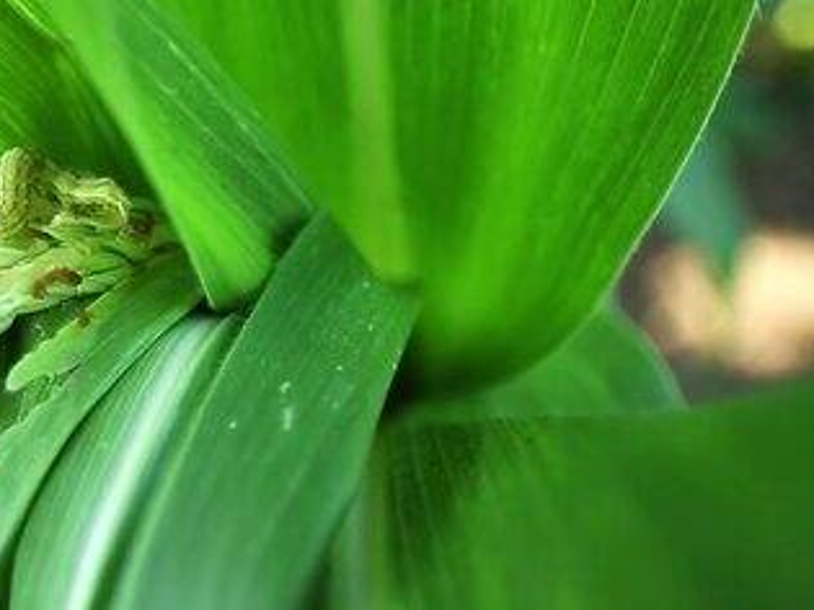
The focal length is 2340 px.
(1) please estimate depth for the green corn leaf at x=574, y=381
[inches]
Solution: Roughly 11.6 inches from the viewpoint.
